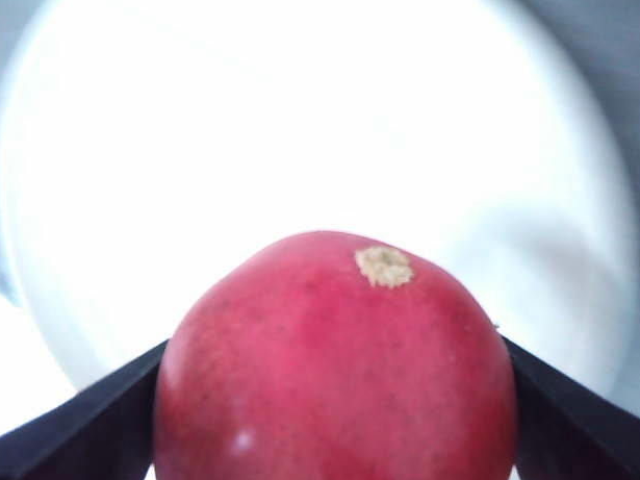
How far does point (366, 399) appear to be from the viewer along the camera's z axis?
0.07 m

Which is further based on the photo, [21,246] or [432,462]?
[21,246]

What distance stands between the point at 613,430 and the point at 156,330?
16.3 cm

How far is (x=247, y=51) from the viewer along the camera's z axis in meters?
0.15

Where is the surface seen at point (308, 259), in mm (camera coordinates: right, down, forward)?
(-2, 4, 90)

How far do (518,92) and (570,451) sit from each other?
103 mm

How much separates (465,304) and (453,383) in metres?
0.02

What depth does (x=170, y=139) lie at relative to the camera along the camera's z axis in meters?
0.17

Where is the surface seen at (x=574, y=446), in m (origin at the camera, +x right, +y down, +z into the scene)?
(0.042, 0.034, 0.077)

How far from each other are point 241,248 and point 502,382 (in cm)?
11.1

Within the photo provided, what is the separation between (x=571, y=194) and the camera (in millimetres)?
145

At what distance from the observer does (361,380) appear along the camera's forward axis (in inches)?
2.96

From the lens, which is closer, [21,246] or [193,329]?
[193,329]

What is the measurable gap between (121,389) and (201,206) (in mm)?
96

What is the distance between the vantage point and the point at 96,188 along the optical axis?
17.2cm

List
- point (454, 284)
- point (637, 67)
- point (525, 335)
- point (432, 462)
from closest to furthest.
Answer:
point (432, 462) < point (454, 284) < point (637, 67) < point (525, 335)

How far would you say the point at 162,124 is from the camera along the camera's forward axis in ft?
0.54

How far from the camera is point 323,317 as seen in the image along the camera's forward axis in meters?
0.08

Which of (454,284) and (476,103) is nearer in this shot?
(454,284)

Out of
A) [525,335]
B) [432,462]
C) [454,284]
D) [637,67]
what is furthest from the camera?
[525,335]

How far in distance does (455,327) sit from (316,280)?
2.6 cm

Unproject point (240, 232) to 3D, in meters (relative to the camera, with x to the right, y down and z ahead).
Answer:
(-0.029, -0.003, 0.175)

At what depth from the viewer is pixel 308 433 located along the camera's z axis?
7.2 centimetres
